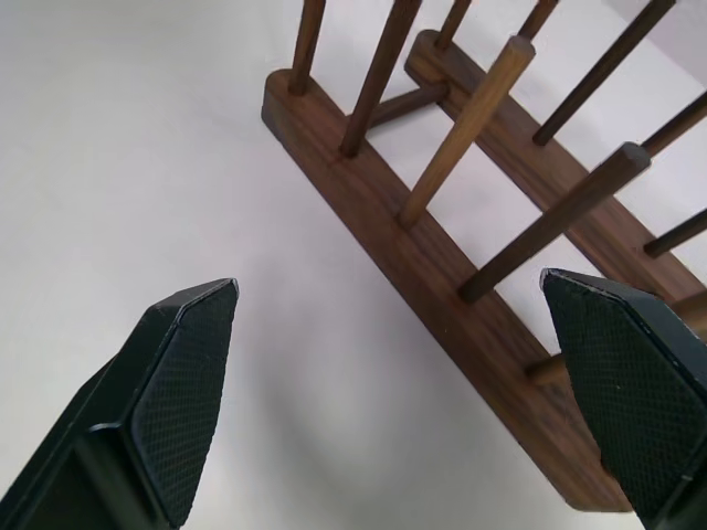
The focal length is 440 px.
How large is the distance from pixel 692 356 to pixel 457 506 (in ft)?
0.347

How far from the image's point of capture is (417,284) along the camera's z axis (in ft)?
0.544

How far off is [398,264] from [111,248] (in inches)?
4.08

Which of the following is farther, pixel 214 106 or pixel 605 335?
pixel 214 106

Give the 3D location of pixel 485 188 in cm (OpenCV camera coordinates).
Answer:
(6.9, -3.8, 21.8)

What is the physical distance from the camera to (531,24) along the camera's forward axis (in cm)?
19.5

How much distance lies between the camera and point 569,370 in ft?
0.300

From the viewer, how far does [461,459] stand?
0.498 feet

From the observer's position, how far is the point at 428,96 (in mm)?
223

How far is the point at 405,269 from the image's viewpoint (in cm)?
16.7

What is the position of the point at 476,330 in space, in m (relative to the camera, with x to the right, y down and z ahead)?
(0.047, 0.024, 0.158)

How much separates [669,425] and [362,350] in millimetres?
107

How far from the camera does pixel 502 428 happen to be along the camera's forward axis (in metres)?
0.162

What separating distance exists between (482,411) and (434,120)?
0.481ft

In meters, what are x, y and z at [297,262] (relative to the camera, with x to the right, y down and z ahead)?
(-0.019, -0.001, 0.171)

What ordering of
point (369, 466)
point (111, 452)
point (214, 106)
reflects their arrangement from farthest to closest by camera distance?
point (214, 106), point (369, 466), point (111, 452)

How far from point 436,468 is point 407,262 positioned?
0.073 metres

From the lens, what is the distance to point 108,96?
0.182m

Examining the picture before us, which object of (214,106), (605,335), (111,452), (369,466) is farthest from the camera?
(214,106)

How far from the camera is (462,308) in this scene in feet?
0.528

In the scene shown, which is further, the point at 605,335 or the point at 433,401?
the point at 433,401

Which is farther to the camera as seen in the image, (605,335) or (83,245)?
(83,245)

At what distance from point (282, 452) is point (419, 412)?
0.050 meters
